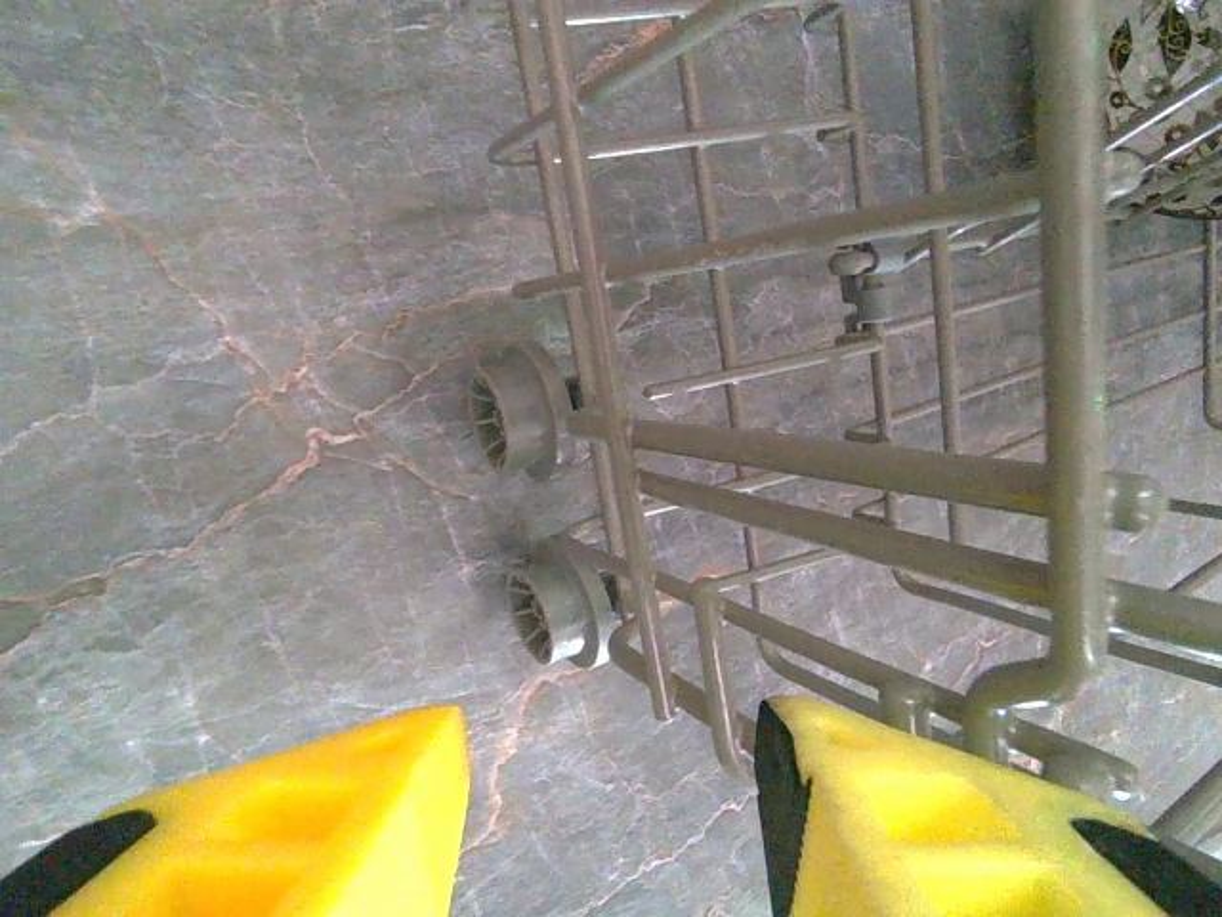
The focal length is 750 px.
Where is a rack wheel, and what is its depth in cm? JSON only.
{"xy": [562, 602], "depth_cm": 18.3}
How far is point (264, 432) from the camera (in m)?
0.178
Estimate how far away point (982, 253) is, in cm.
29.9
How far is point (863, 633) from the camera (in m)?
0.289
